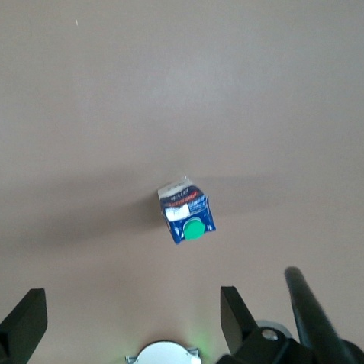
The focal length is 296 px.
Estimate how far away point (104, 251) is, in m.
0.682
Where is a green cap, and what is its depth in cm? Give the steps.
Location: (193, 229)
Opposite edges: (194, 217), (194, 239)
Size in the image = 239 − 217 = 22 px
Physical size ≈ 3.5 cm
Depth = focal length × physical size ÷ size in the image = 296 × 3.5 ÷ 22 = 47.1 cm
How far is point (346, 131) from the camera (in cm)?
63.3
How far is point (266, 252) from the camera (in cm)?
68.9
